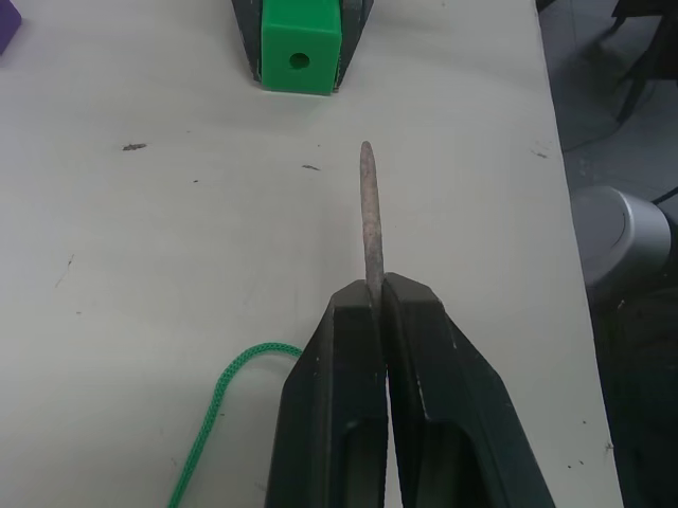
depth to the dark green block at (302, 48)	14.9 cm
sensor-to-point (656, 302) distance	28.0 cm
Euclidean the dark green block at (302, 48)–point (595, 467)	16.3 cm
